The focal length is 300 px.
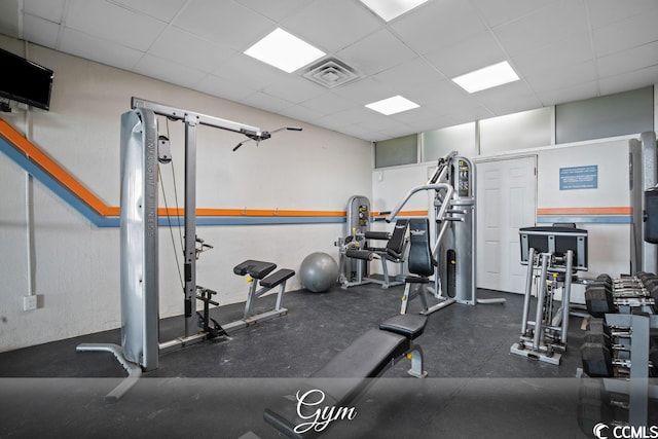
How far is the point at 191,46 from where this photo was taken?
9.23 ft

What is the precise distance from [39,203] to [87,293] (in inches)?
37.8

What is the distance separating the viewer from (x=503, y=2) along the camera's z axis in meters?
2.23

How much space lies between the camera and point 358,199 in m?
5.54

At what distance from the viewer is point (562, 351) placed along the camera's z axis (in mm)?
2582

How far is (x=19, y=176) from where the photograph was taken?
8.79 ft

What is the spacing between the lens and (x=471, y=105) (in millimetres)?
4219

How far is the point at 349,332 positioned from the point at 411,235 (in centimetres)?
140

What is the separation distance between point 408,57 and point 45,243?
12.8 feet

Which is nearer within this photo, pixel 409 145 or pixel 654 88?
pixel 654 88

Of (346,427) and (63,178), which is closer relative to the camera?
(346,427)

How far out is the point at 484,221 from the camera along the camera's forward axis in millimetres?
4859

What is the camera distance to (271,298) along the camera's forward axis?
171 inches

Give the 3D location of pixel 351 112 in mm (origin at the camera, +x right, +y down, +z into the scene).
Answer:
(336, -1628, 4566)

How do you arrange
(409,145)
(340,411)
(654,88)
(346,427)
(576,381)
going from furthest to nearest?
(409,145), (654,88), (576,381), (346,427), (340,411)

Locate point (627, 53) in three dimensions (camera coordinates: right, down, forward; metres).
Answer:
(2.90, -1.61, 2.91)

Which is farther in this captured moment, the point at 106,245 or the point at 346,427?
the point at 106,245

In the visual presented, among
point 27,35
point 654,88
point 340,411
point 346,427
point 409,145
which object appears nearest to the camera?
point 340,411

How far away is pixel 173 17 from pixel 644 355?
3718mm

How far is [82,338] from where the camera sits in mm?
2898

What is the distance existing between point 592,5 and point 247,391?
3757 mm

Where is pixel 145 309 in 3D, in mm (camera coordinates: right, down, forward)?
(-1343, 662, 2195)

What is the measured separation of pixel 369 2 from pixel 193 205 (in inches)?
85.6
